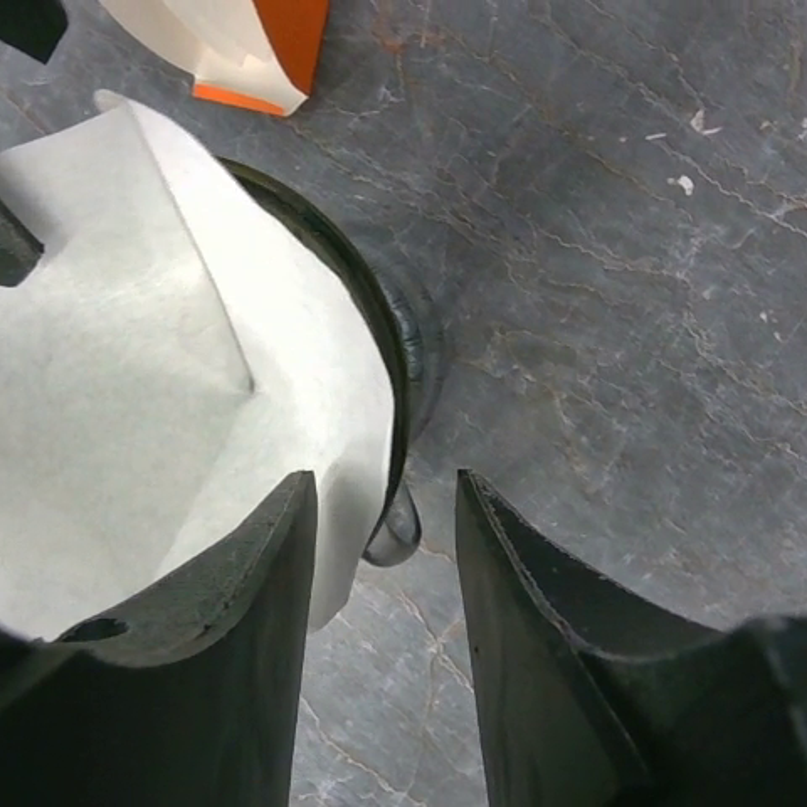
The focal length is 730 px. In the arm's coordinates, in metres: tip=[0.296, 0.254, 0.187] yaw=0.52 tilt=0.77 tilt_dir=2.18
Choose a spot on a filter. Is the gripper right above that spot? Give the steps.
Filter: pixel (88, 404)
Where the gripper would land: (383, 490)
Offset right in the image: about -0.061 m
Offset up in the image: about 0.018 m
Image right, in the arm's axes = (cos(yaw), sin(yaw)) = (cos(0.52), sin(0.52)) = (0.868, 0.497)
Image up, in the arm's axes = (-sin(yaw), cos(yaw)) = (-0.497, 0.868)
Move = offset right * image right + offset up * image up = -0.061 * (0.868, 0.497) + 0.018 * (-0.497, 0.868) = (-0.062, -0.015) m
Goal = tip + move = (0.296, 0.254) + (-0.062, -0.015) = (0.234, 0.239) m
Length of the move = sqrt((-0.062)^2 + (-0.015)^2) = 0.064 m
Lined up (within 0.02 m)? 0.064 >= 0.02, so no
